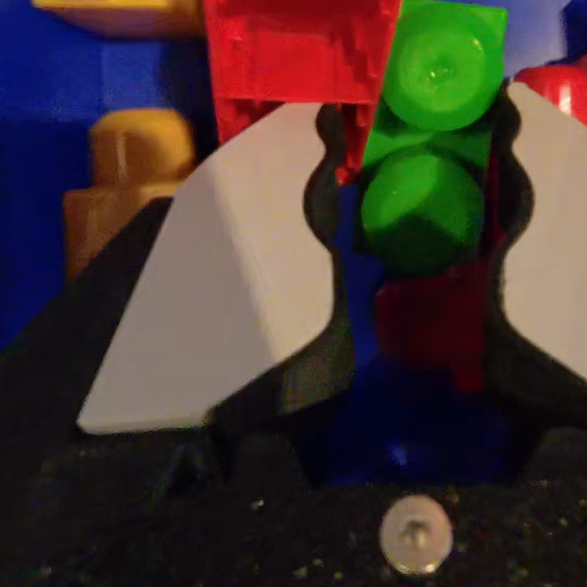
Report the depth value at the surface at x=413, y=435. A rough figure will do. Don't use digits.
Sixteen centimetres
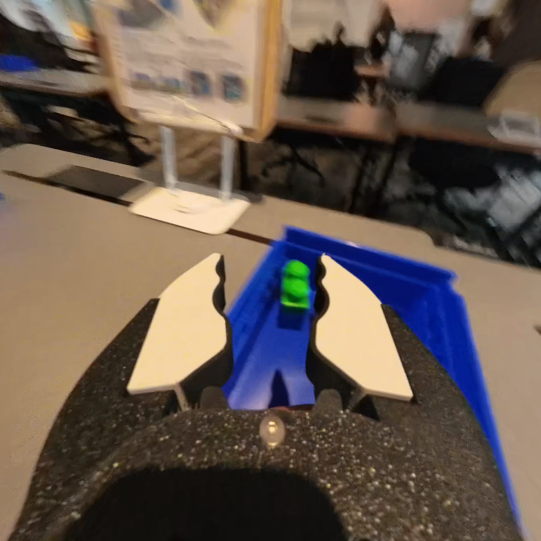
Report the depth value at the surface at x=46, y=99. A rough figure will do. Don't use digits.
Two hundred one centimetres
